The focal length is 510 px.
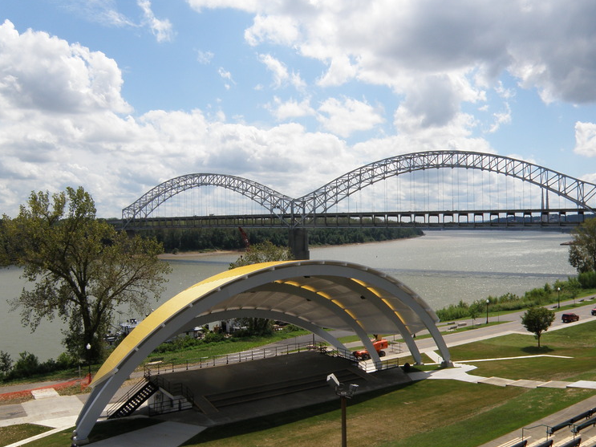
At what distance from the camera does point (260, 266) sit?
66.4 ft

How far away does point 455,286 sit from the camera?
7658 centimetres

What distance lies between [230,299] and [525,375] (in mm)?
14435

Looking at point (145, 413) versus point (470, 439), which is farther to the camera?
point (145, 413)

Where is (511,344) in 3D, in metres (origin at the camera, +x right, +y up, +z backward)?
(14.19, -8.08, -33.14)

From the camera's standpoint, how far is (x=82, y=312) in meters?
34.6

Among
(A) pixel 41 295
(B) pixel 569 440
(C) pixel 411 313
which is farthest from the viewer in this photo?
(A) pixel 41 295

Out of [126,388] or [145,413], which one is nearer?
[145,413]

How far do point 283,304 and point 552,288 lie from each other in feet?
175

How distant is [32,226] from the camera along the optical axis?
32.9 metres

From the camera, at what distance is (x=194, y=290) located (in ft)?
63.1

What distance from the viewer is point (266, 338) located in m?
41.3

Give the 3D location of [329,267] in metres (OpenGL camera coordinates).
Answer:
(1.29, -1.82, -20.70)

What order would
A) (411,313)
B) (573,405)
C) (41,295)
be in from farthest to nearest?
(41,295)
(411,313)
(573,405)

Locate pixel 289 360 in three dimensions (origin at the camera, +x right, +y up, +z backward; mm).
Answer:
(-404, -7217, -26654)

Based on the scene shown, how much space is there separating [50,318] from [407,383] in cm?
2421

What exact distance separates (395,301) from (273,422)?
8702mm

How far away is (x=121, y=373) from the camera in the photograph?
56.3 feet

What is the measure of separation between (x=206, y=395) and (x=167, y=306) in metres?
4.38

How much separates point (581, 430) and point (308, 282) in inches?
474

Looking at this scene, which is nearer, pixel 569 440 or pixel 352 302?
pixel 569 440

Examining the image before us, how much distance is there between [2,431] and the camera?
65.1ft

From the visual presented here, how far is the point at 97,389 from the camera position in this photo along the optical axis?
61.0 feet
